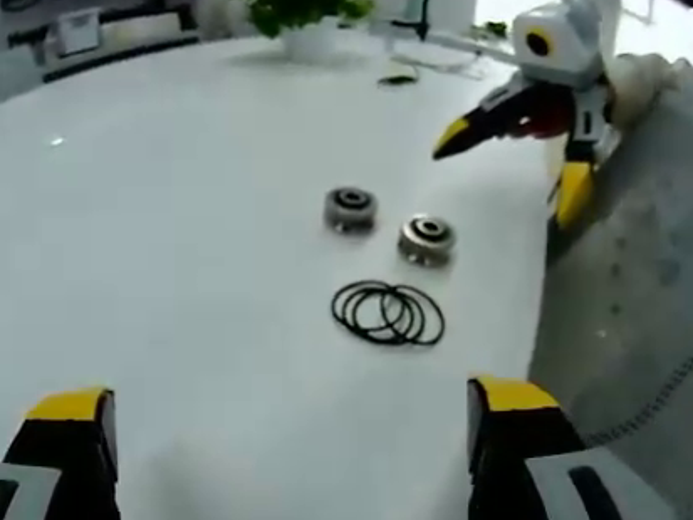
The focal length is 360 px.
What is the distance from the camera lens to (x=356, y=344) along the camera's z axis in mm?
197

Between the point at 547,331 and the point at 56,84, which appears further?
the point at 56,84

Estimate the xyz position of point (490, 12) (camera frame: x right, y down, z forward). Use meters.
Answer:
(2.180, -3.285, 3.787)

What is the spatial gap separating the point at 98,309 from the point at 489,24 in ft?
14.792

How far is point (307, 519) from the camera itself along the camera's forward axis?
122mm

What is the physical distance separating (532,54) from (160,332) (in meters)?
0.344

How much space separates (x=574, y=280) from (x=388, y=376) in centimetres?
20.8

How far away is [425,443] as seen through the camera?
0.511 feet

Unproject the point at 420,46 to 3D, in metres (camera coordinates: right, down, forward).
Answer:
(0.388, -0.987, 1.447)

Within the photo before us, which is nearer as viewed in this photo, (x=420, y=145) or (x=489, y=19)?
(x=420, y=145)

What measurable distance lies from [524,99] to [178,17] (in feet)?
9.604

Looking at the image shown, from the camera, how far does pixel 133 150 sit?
13.63 inches

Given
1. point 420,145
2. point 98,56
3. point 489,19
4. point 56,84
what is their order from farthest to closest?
point 489,19 > point 98,56 > point 56,84 > point 420,145

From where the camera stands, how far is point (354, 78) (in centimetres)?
70.2

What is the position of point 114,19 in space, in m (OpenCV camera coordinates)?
(-1.630, -1.754, 1.747)

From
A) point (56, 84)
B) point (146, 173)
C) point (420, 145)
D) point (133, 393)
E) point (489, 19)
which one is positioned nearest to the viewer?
point (133, 393)

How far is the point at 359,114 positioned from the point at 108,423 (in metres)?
0.503

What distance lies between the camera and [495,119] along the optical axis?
0.297 meters

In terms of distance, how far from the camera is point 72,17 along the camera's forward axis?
1.264 meters

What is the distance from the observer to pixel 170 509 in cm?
11.1

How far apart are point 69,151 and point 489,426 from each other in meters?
0.492

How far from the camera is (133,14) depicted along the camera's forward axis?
1.843 meters
